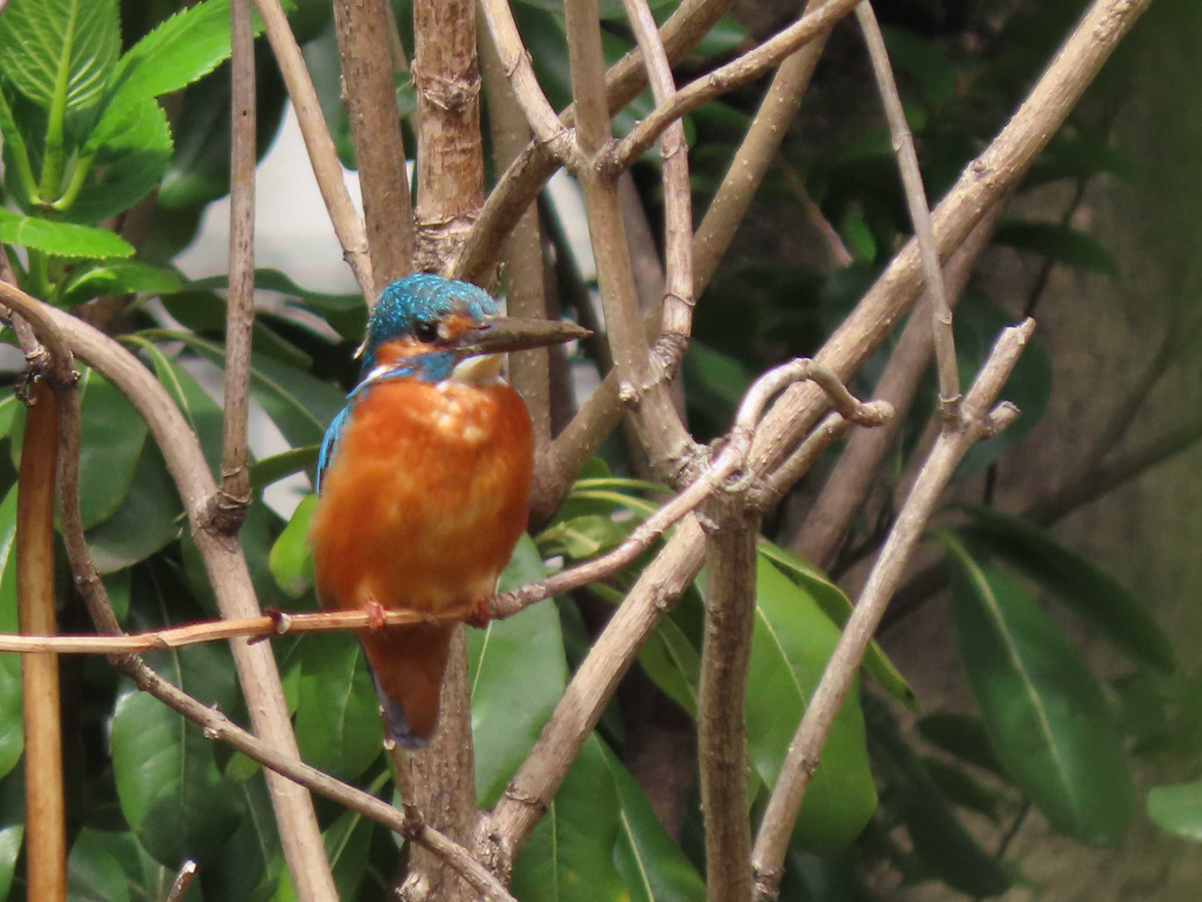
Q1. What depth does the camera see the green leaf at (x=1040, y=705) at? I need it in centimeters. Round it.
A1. 58

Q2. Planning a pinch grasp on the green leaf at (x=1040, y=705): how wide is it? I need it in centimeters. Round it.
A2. 3

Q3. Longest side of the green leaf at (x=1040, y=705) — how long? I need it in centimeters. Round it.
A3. 10

